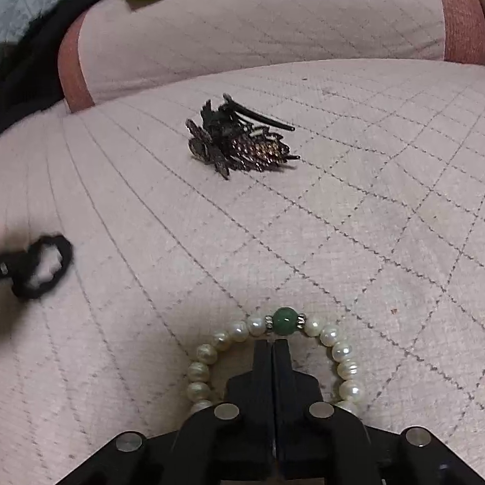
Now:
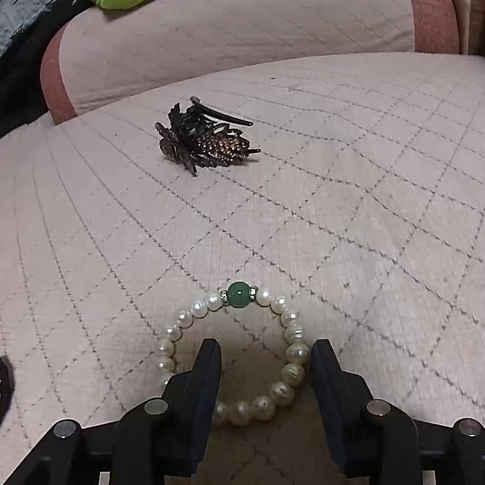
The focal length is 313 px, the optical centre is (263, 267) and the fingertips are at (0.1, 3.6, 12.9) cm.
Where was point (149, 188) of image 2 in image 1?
[176, 189]
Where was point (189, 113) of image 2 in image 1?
[222, 112]
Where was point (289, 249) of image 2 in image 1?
[332, 269]
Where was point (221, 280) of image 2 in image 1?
[261, 299]
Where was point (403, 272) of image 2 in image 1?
[451, 300]
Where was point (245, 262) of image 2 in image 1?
[285, 280]
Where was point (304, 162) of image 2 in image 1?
[344, 173]
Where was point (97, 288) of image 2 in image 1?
[118, 297]
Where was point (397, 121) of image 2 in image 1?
[437, 135]
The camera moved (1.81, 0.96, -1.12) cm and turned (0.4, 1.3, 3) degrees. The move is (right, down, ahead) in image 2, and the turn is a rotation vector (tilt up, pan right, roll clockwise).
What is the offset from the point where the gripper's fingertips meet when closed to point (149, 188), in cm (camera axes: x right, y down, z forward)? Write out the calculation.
Match in image 1: (176, 189)
Lens distortion: too large to triangulate
Estimated depth ~ 22.9 cm
Right of the camera ~ -9.0 cm
Down from the camera ~ -6.2 cm
From the fingertips = (right, down, depth) - fingertips = (-9.0, -6.2, 22.9) - (0.1, 3.6, 12.9) = (-9.1, -9.8, 10.0) cm
Is that point where the fingertips would close? no
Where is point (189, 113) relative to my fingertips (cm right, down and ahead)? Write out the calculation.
Match in image 1: (222, 112)
Lens distortion: too large to triangulate
Estimated depth ~ 22.7 cm
Right of the camera ~ -6.0 cm
Down from the camera ~ -12.5 cm
From the fingertips = (right, down, depth) - fingertips = (-6.0, -12.5, 22.7) - (0.1, 3.6, 12.9) = (-6.1, -16.1, 9.8) cm
Is that point where the fingertips would close? no
